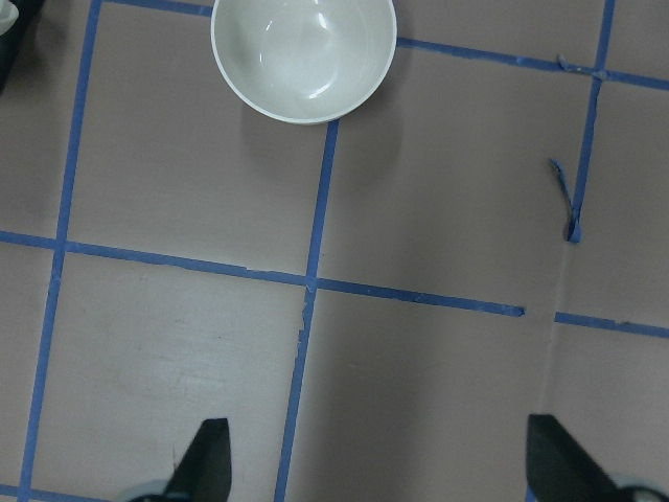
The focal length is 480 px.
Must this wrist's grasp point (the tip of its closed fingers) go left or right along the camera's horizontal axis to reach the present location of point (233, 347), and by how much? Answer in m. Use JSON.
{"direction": "left", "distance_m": 0.111}

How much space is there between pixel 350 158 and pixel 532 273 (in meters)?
0.207

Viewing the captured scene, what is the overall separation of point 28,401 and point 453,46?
527mm

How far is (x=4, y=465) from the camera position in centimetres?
45.9

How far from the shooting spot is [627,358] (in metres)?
0.469

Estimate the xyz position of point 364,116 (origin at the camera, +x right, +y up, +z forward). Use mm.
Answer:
(26, 130, 463)

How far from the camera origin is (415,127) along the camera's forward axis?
464 mm

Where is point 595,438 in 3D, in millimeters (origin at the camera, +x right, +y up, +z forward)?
(250, -180, 469)

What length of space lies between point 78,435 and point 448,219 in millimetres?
409

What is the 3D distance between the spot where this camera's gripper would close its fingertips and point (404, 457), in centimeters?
34.1

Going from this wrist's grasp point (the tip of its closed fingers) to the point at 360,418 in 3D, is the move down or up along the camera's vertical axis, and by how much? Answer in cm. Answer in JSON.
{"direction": "down", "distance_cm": 10.2}

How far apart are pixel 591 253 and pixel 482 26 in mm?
242

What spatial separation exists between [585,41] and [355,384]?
1.306ft

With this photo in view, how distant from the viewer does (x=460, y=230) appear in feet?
1.527

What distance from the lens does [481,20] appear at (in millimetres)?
464

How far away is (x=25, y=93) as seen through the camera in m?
0.456

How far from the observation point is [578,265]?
467 millimetres

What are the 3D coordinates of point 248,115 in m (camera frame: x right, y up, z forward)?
(-0.085, 0.131, 0.461)

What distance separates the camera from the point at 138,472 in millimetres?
462

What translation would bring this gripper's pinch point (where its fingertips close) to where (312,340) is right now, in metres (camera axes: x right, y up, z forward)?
(-0.037, -0.026, 0.304)

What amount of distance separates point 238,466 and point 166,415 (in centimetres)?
8.5

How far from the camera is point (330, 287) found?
46.4cm
